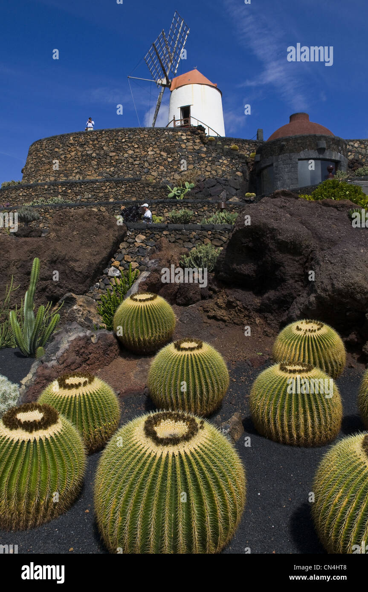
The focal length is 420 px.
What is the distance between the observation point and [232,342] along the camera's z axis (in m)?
7.60

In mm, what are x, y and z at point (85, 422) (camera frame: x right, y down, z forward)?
(-1054, 1364, 4477)

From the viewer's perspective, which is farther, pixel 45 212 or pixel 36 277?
pixel 45 212

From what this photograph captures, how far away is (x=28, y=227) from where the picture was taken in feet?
41.8

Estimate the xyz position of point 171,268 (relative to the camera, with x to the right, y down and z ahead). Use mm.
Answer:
(-278, -618, 9359)

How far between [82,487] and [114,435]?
1.05 metres

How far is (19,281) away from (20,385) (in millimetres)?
4605

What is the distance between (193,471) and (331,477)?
1.00 metres

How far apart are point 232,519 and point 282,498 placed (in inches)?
40.4

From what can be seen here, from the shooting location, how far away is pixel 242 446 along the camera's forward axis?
4.64 meters

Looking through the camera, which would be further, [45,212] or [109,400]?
[45,212]

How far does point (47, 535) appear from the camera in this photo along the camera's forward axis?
3447mm

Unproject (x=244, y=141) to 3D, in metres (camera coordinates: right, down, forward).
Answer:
(3.55, -9.12, 24.58)

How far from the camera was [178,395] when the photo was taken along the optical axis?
504cm

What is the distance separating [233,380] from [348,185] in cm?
889

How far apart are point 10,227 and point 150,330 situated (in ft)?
31.8

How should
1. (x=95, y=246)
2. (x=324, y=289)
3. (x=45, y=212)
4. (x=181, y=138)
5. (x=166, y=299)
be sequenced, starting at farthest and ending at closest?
1. (x=181, y=138)
2. (x=45, y=212)
3. (x=95, y=246)
4. (x=166, y=299)
5. (x=324, y=289)

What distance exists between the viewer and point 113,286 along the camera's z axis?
32.2 ft

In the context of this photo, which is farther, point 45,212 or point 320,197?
point 45,212

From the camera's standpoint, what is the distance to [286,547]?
3256mm

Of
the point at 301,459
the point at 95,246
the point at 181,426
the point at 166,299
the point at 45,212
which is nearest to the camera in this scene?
the point at 181,426

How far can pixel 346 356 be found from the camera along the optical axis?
6820 millimetres

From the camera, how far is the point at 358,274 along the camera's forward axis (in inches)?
261
